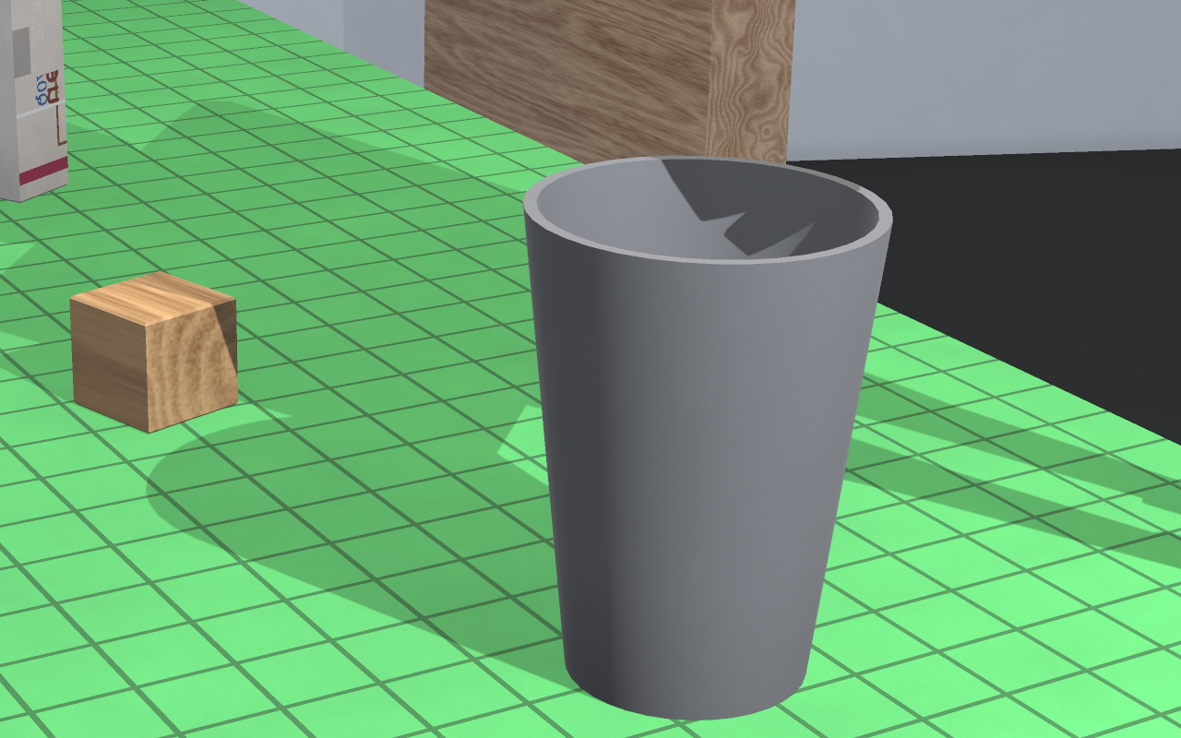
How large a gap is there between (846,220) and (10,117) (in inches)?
17.09

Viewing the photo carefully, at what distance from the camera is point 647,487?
557mm

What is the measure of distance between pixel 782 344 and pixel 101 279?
0.377 metres

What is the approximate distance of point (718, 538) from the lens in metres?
0.561

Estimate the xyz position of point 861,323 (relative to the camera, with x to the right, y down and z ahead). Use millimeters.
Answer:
(59, -10, 558)

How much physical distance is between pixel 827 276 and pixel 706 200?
0.239ft

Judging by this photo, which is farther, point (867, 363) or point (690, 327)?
point (867, 363)

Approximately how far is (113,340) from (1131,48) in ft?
12.161

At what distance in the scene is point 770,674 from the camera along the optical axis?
0.584 metres

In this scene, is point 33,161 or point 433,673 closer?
point 433,673

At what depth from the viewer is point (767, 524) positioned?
563 mm

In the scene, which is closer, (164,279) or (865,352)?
(865,352)

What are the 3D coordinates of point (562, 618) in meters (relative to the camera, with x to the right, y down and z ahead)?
(-0.007, 0.058, 0.598)

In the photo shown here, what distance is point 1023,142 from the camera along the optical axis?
14.004ft

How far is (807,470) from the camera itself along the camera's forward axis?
562mm

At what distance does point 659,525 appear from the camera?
22.06 inches

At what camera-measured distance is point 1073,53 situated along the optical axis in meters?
4.232
